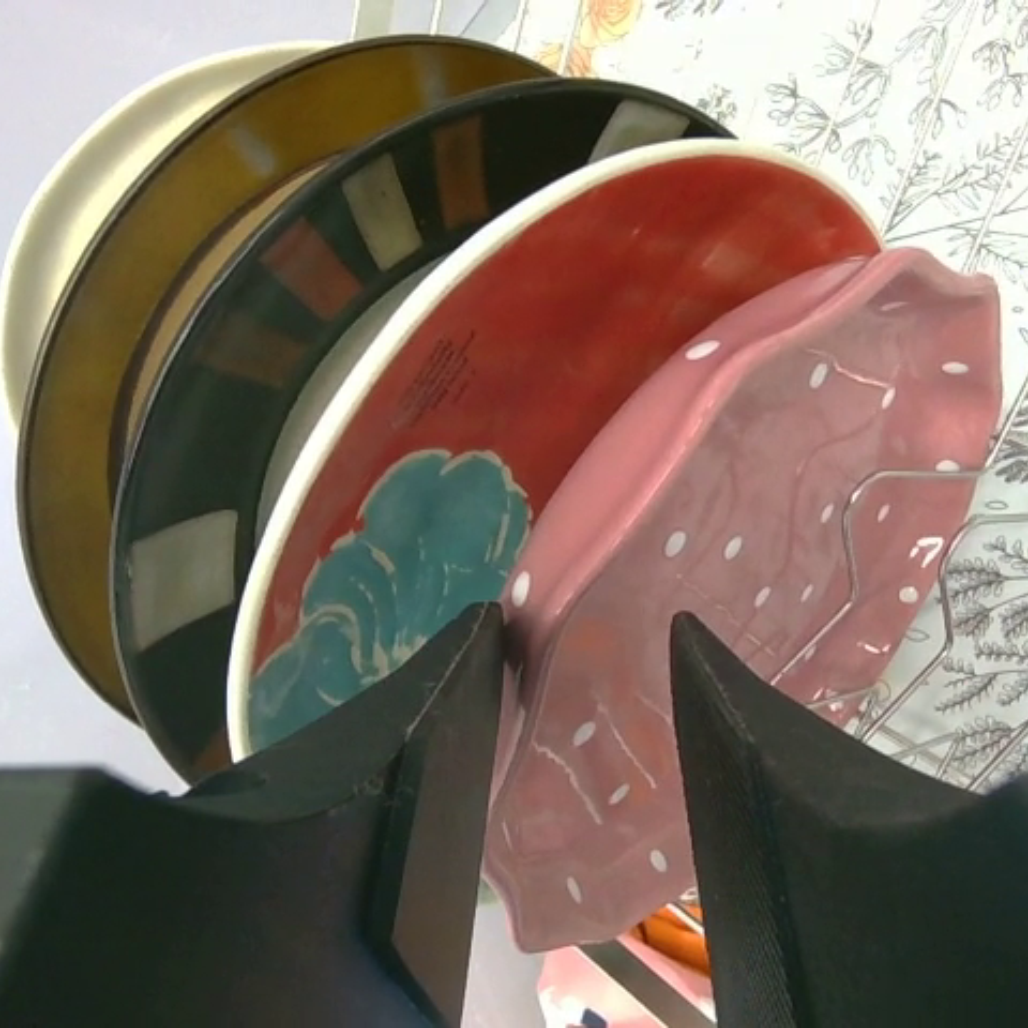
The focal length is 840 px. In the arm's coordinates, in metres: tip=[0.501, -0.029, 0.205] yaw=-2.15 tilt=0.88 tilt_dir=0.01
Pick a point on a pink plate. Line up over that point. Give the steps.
Pink plate: at (778, 536)
Going straight down, the gripper lands at: (699, 574)
Error right in the image ≈ 0.004 m
Error up in the image ≈ 0.003 m
Image right, in the arm's axes = (cos(yaw), sin(yaw)) = (cos(-2.15), sin(-2.15)) = (-0.547, -0.837)
Image up, in the arm's axes = (-sin(yaw), cos(yaw)) = (0.837, -0.547)
Move = error right × image right + error up × image up = 0.004 × (-0.547, -0.837) + 0.003 × (0.837, -0.547) = (0.000, -0.005) m
New position = tip + move = (0.501, -0.029) + (0.000, -0.005) = (0.501, -0.034) m
Length of the move = √(0.000² + (-0.005)²) = 0.005 m
Lined up to begin with (within 0.02 m)? 0.005 < 0.02, so yes
